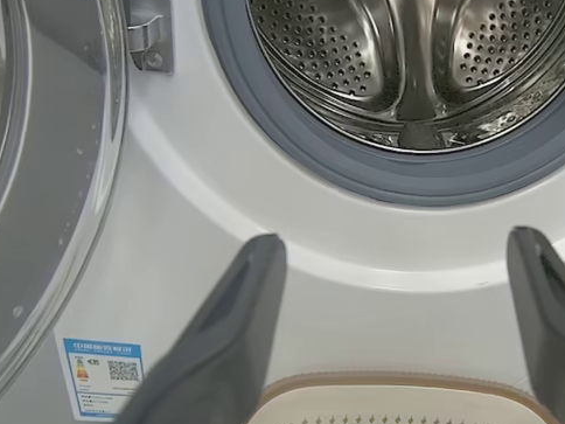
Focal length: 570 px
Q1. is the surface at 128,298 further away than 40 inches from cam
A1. no

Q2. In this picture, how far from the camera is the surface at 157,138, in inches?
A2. 18 inches from the camera.

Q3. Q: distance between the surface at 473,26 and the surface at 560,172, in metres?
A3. I get 0.32 metres.

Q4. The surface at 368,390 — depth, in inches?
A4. Roughly 21 inches from the viewpoint.

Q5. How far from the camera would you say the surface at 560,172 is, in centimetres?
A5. 43 centimetres.

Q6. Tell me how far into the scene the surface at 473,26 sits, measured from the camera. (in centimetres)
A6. Roughly 68 centimetres from the viewpoint.

